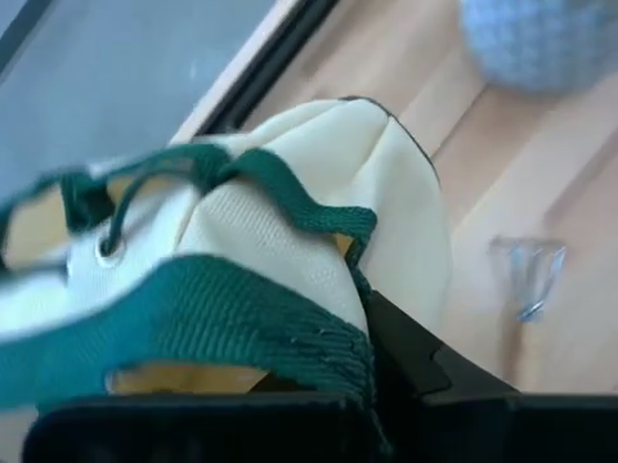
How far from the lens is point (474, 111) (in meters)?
0.318

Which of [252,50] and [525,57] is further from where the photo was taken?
[252,50]

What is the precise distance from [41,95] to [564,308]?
1535mm

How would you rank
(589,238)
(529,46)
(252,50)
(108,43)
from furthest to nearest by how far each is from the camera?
(108,43), (252,50), (589,238), (529,46)

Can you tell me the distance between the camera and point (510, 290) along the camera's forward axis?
30.8cm

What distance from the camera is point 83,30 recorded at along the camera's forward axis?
131.0cm

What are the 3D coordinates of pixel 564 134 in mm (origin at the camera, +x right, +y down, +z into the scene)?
(193, -73, 307)

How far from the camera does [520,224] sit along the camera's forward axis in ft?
1.015

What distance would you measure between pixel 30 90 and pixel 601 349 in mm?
1604

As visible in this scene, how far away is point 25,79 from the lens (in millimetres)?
1341

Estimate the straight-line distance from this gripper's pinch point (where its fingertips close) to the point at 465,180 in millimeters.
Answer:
241

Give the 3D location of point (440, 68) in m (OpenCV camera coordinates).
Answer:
(0.103, -0.127, 0.323)

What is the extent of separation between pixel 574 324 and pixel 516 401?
12.76 inches

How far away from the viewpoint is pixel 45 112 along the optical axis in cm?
132.5

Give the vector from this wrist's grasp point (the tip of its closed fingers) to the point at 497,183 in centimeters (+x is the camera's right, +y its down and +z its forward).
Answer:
(13.1, -5.7, 20.4)

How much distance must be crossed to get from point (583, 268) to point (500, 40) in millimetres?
175

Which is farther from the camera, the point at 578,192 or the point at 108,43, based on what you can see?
the point at 108,43

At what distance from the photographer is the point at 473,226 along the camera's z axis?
1.032ft

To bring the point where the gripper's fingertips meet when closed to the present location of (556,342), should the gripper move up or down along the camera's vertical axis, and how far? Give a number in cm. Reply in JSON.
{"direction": "down", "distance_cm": 6.3}

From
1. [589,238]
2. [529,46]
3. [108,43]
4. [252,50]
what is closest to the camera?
[529,46]

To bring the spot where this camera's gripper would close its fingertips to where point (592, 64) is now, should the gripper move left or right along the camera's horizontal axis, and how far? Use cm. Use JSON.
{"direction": "right", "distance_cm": 15.7}

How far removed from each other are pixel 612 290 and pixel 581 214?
6.0 cm

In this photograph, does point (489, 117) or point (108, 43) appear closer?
point (489, 117)

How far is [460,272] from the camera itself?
12.38 inches

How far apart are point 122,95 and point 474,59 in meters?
1.220

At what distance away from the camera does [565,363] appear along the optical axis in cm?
30.0

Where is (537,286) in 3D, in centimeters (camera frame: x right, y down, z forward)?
(17.1, 4.1, 30.6)
